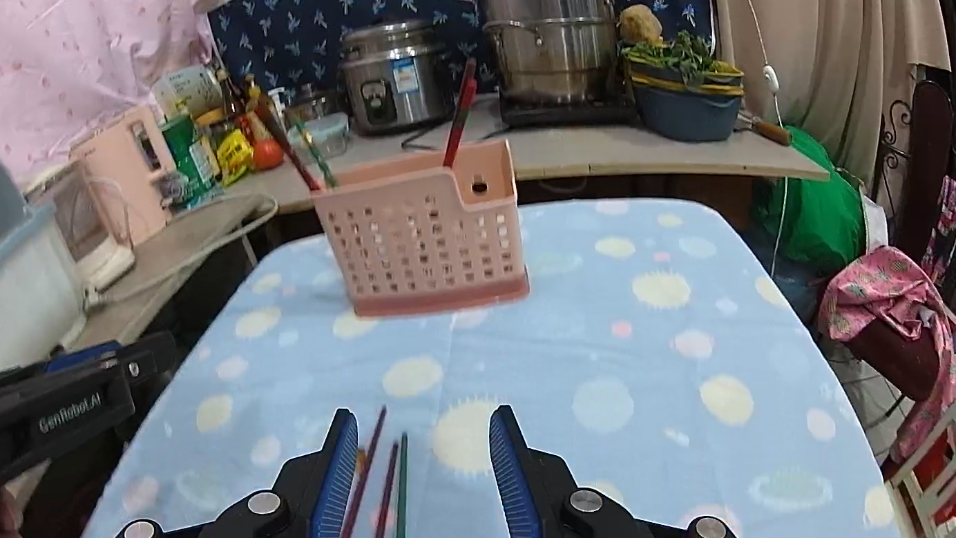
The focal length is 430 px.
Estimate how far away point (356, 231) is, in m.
0.392
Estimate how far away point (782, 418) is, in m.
0.230
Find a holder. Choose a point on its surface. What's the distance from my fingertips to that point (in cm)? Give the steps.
Where the fingertips would meet: at (426, 433), depth ≈ 12.9 cm
Holder: at (421, 239), depth ≈ 38.4 cm
Forward = object depth - fingertip depth = 38.4 - 12.9 = 25.5 cm
Right of the fingertips ≈ -0.3 cm
Down from the fingertips ≈ -10.5 cm
Straight-line distance = √(forward² + right² + down²) = √(25.5² + (-0.3)² + (-10.5)²) = 27.6 cm
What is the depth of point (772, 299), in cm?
32.4
